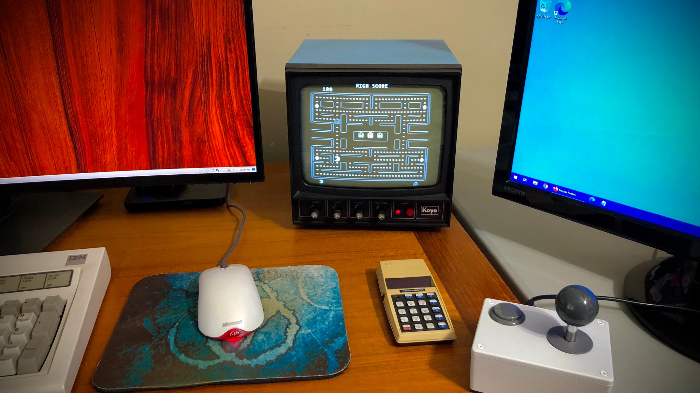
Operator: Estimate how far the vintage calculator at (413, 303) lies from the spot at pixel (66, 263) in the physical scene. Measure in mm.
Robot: 404
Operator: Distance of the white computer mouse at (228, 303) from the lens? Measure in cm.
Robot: 68.7
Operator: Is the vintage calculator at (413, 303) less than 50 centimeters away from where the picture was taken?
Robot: No
